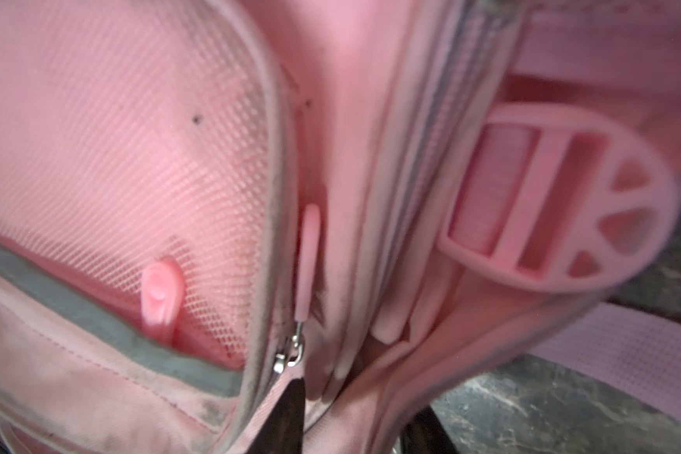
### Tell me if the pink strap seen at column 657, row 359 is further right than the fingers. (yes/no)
yes

